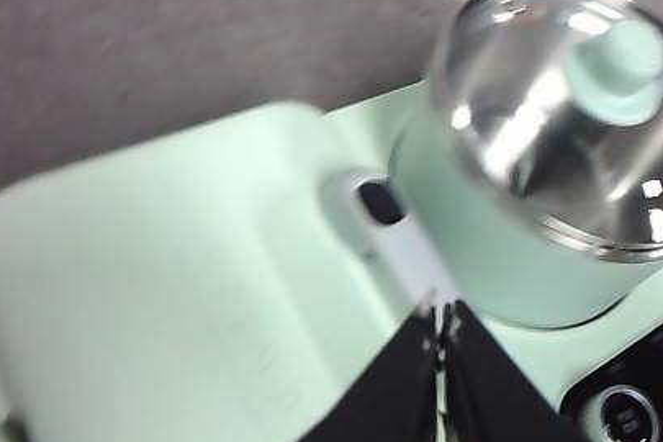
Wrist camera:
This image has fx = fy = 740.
<question>Please estimate how far the lid lies ahead of the gripper tips along its pointing axis. Use meters.</question>
<answer>Approximately 0.207m</answer>
<question>The lid left of the gripper? Answer yes or no.</question>
<answer>No</answer>
